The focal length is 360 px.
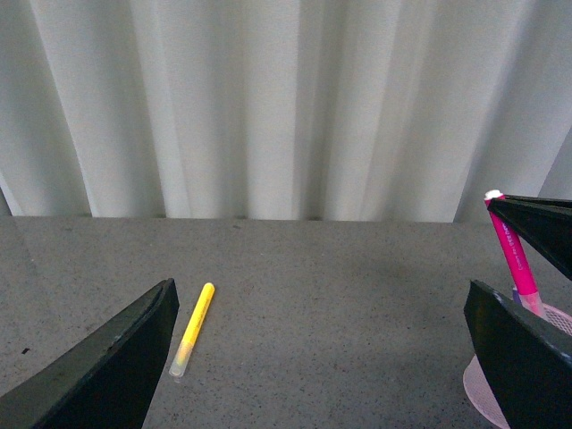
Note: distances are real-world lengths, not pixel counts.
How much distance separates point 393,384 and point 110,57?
22.13 inches

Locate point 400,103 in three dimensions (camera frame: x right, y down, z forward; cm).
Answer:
(18.1, -18.4, 55.9)

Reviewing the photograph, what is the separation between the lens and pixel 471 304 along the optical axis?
0.323 ft

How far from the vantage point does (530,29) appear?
51.7 centimetres

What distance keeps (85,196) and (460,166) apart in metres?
0.65

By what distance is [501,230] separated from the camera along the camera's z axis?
0.798ft

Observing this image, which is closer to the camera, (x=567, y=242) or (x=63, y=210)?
(x=567, y=242)

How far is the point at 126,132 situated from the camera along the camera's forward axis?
57.0 cm

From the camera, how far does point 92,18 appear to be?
47.0cm

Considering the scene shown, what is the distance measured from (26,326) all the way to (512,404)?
0.50 m

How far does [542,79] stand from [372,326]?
0.47m

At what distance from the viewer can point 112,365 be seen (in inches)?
2.72

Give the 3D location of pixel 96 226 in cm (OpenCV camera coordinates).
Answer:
(-32.5, 1.1, 60.7)

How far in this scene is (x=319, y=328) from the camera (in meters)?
0.43

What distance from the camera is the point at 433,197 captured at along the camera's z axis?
63.9 cm

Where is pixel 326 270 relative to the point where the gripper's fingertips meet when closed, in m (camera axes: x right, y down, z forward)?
(0.051, 0.054, 0.429)

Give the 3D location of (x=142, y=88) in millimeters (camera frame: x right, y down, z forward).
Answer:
(-218, -199, 538)

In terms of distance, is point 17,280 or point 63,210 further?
point 63,210

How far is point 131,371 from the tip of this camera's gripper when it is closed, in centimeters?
5.0

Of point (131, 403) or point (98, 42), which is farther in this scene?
point (98, 42)

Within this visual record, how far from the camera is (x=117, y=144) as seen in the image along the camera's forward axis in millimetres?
569

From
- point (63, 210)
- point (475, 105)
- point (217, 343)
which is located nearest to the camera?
point (217, 343)

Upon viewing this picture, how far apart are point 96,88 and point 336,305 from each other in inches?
18.06

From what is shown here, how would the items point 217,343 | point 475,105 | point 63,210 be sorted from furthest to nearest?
point 63,210
point 475,105
point 217,343

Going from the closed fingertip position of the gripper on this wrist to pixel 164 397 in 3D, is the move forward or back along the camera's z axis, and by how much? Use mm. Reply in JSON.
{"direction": "forward", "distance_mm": 250}

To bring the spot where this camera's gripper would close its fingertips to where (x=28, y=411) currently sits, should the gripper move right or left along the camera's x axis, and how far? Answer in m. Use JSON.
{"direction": "left", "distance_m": 0.050}

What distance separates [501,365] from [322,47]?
519 millimetres
